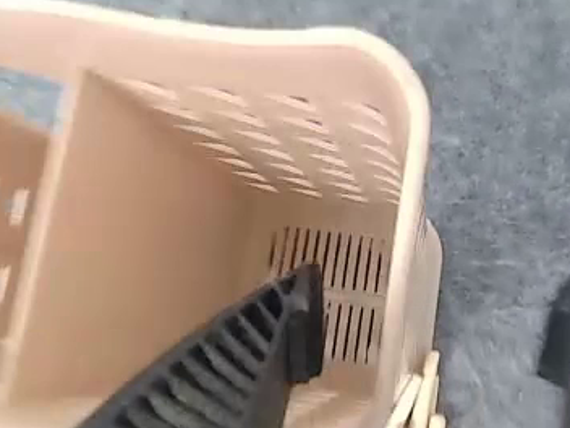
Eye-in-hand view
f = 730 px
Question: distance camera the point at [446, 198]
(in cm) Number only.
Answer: 27

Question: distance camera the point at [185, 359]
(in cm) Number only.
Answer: 11

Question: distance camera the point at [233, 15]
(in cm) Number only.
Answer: 31

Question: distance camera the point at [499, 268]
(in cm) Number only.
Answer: 26

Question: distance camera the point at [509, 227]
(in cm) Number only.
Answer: 27

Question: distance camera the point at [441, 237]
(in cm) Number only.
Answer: 27

